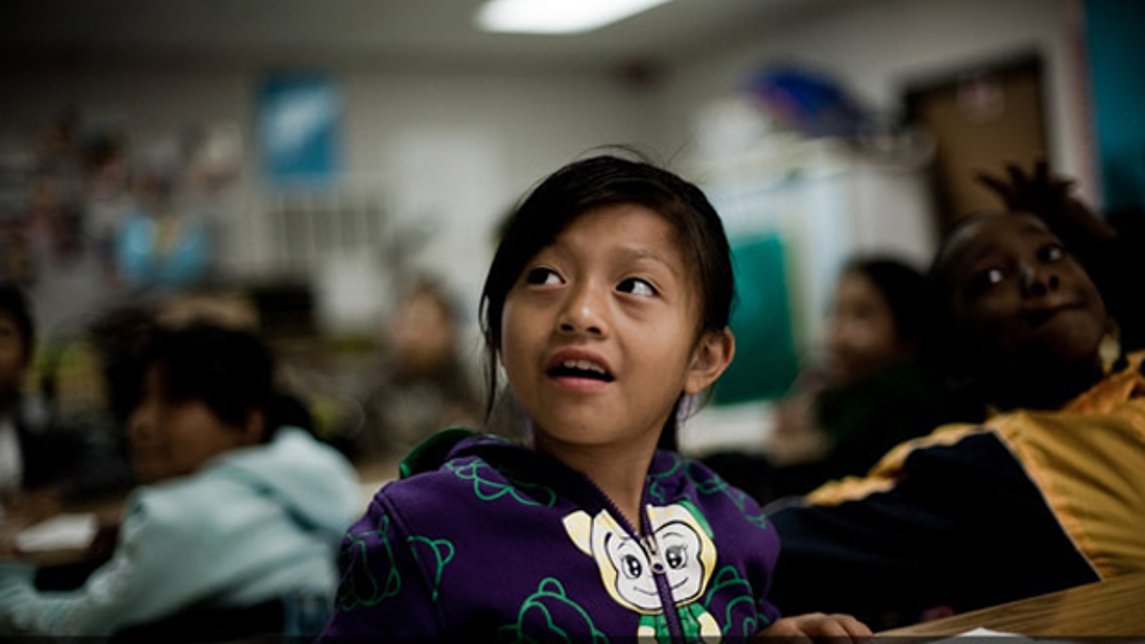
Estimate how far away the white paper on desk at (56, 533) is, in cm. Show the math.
Opposite edges: (16, 535), (97, 530)
True size ≈ 14.6 cm
Apparent size = √((97 − 16)² + (535 − 530)²) = 81 px
Focal length ≈ 1010 px
Depth = focal length × true size ÷ apparent size = 1010 × 14.6 ÷ 81 = 182.0 cm
